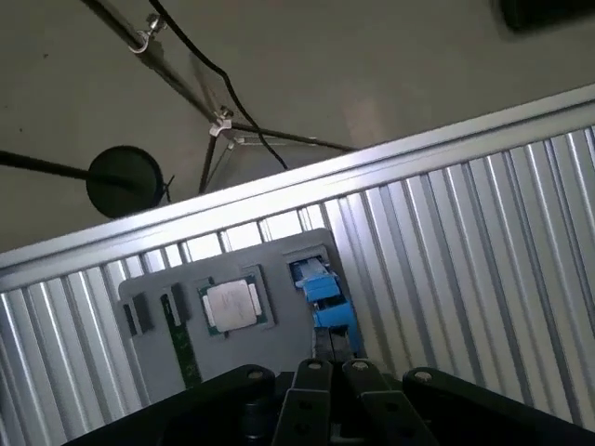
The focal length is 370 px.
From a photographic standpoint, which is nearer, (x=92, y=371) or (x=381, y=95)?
(x=92, y=371)

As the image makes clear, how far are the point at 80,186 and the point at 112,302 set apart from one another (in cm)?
94.5

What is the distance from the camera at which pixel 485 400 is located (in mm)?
96

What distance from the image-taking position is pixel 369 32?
1.148m

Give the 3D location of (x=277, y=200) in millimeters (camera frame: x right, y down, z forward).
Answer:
(-19, -27, 356)

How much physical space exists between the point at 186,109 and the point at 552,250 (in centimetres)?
105.7

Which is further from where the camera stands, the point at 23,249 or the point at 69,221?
the point at 69,221

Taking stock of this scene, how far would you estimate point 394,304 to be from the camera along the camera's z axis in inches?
13.90

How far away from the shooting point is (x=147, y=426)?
8.4 cm

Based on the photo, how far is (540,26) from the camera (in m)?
1.139

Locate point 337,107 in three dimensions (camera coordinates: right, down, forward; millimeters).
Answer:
(123, -374, 1136)

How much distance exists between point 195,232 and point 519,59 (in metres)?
1.237

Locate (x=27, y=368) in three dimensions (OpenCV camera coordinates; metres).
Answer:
(-0.258, 0.134, 0.348)

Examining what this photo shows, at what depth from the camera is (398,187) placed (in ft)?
1.171

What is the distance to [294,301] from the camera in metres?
0.341

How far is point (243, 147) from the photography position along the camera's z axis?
1.086 m

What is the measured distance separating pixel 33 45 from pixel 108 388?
4.155 feet

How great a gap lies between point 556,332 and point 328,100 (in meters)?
0.943

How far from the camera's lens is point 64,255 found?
0.355 metres

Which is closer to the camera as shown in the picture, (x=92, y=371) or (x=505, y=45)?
(x=92, y=371)

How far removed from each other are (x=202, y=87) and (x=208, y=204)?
0.914m
